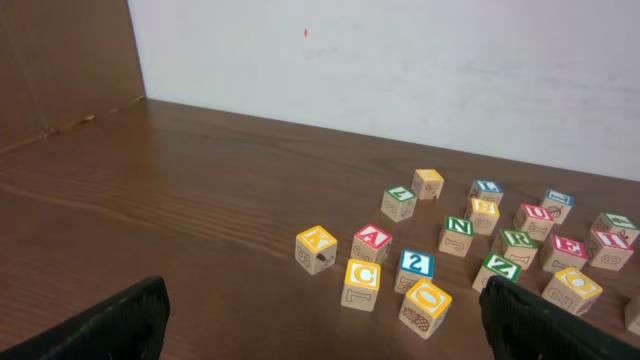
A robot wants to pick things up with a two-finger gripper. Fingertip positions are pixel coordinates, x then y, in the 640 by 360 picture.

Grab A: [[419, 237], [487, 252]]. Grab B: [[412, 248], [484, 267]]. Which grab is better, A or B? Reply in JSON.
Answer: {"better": "A", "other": "misses"}

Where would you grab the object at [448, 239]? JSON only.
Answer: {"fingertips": [[428, 235], [477, 247]]}

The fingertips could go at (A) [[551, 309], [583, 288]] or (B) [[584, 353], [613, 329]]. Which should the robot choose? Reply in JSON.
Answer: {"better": "A", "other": "misses"}

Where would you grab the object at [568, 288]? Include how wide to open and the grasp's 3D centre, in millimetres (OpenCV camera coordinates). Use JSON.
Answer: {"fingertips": [[547, 274], [605, 321]], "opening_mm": 57, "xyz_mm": [242, 111, 309]}

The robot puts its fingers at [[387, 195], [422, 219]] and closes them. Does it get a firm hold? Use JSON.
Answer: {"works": true}

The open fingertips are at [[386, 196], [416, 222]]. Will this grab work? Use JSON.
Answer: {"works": true}

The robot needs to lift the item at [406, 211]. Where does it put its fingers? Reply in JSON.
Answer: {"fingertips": [[382, 224], [424, 205]]}

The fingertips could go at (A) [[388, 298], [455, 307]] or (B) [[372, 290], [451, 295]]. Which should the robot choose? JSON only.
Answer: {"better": "A", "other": "blocked"}

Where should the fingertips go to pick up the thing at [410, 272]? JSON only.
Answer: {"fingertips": [[397, 261], [437, 342]]}

